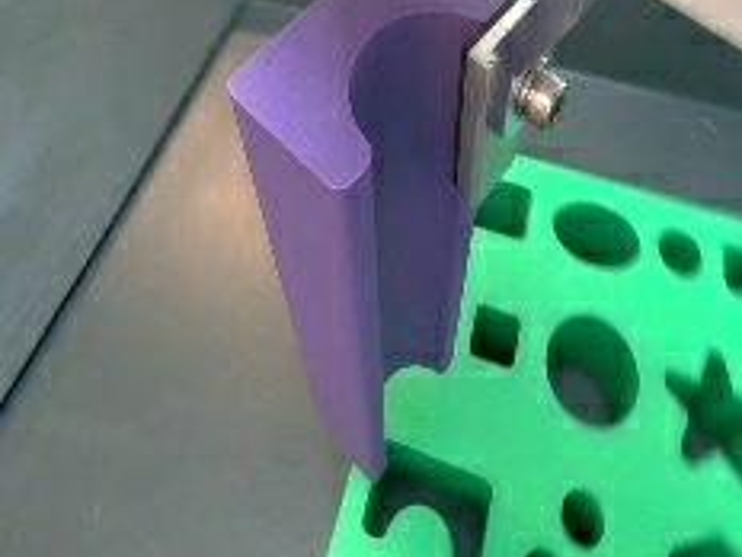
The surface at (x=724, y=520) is 0.049 meters above the tabletop.
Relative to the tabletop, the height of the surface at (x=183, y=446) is 0.000 meters.
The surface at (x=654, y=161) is 0.000 meters above the tabletop.
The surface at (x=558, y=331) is 0.042 meters above the tabletop.
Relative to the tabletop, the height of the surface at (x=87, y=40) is 0.059 meters.
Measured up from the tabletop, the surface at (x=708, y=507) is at 0.049 meters.
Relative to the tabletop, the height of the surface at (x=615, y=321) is 0.049 meters.
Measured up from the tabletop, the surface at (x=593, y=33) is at 0.034 meters.
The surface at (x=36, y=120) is 0.056 meters above the tabletop.
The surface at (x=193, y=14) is 0.019 meters above the tabletop.
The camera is 0.325 meters above the tabletop.
